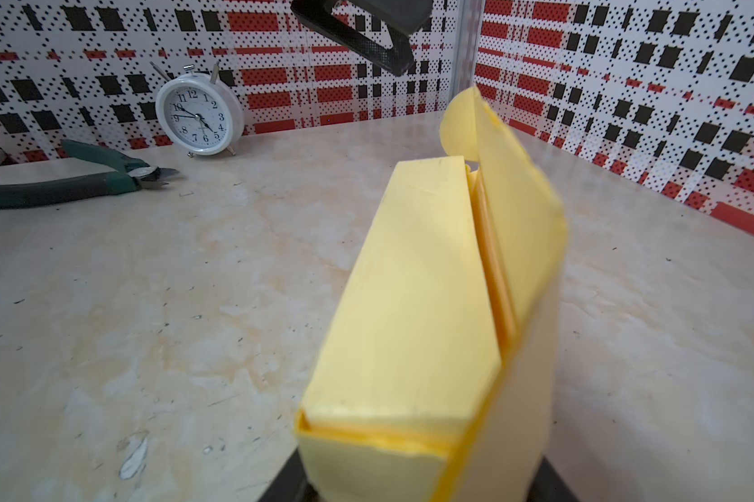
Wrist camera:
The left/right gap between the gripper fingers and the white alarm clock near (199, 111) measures 25 cm to the left.
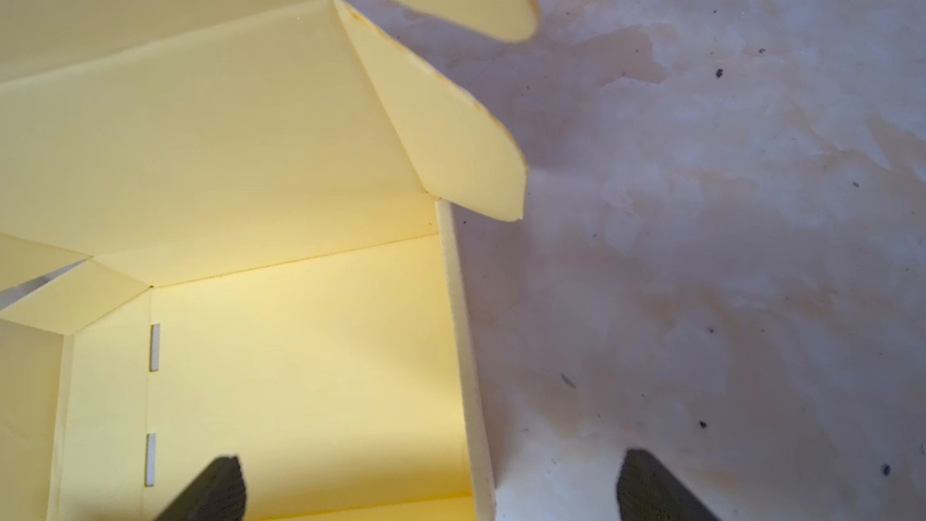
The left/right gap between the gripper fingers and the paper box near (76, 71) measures 6 cm to the left.
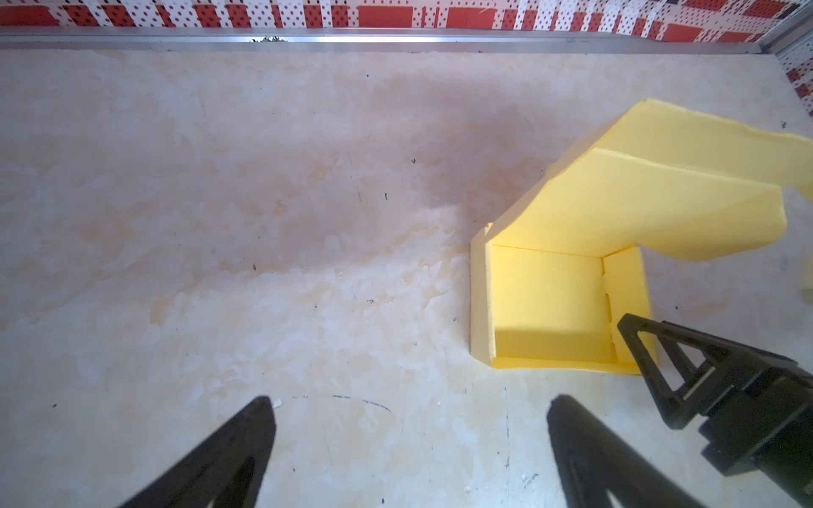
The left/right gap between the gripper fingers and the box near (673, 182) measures 14 cm to the right.
